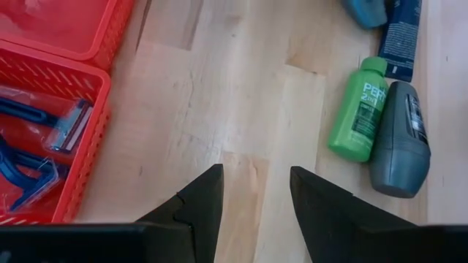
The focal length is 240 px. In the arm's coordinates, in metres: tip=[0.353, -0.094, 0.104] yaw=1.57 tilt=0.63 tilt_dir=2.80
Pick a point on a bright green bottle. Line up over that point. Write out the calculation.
Bright green bottle: pixel (352, 137)
Spot straight below the gripper: (222, 182)
Offset right in the image ≈ 0.103 m
Offset up in the image ≈ 0.036 m
Image right, in the arm's axes = (cos(yaw), sin(yaw)) = (cos(1.57), sin(1.57)) = (0.001, 1.000)
Image up, in the arm's axes = (-sin(yaw), cos(yaw)) = (-1.000, 0.001)
Move = offset right · image right + offset up · image up = 0.103 · (0.001, 1.000) + 0.036 · (-1.000, 0.001) = (-0.036, 0.103) m
Target = tip + move = (0.353, -0.094) + (-0.036, 0.103) = (0.317, 0.009) m
Length of the move = √((-0.036)² + 0.103²) = 0.109 m
Lined up before the move (within 0.02 m)? 0.109 ≥ 0.02, so no
